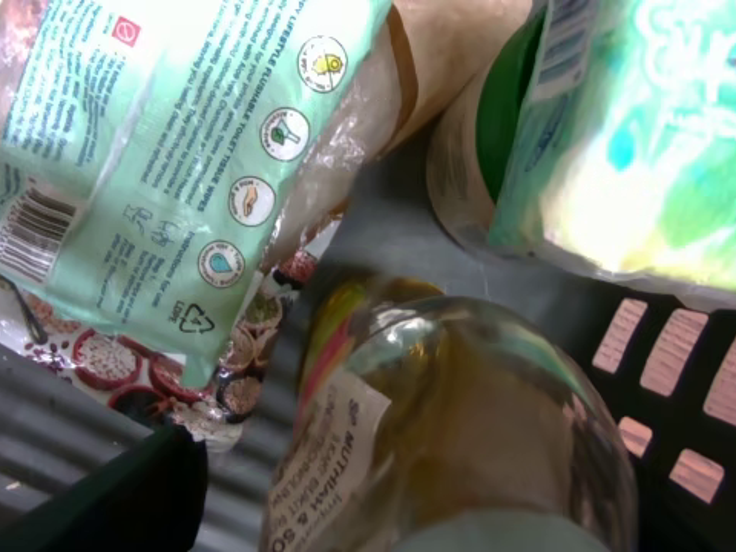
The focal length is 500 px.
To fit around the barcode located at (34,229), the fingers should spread 0.6 inches.
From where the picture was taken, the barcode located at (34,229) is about 5.0 inches away.
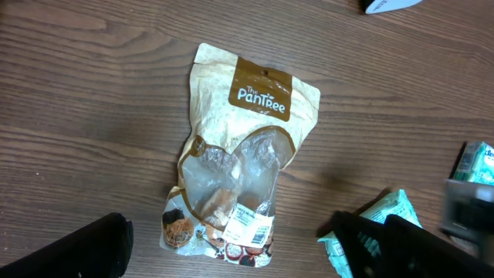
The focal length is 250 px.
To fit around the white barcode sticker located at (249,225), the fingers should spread 1.7 inches.
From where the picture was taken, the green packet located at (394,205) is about 12.4 inches away.
